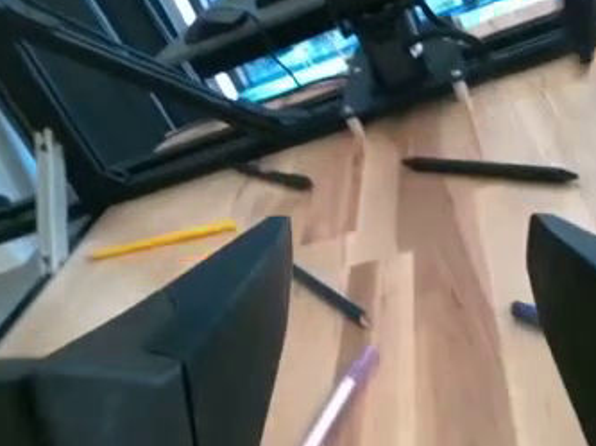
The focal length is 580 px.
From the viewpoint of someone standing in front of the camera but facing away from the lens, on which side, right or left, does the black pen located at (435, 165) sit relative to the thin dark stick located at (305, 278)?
right

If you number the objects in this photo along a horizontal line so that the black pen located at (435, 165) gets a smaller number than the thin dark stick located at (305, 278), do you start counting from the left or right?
right

